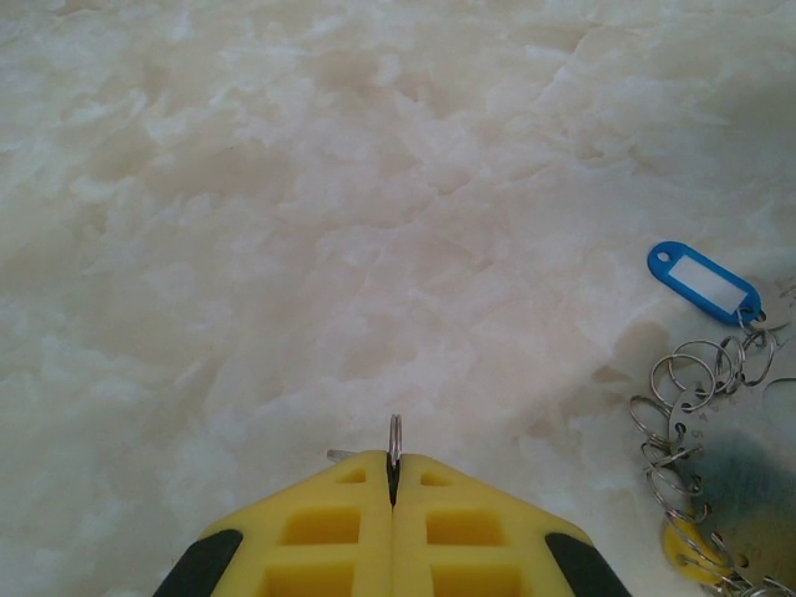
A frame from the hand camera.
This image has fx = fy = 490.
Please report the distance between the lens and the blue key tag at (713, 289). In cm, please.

21 cm.

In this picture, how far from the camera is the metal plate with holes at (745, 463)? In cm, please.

18 cm.

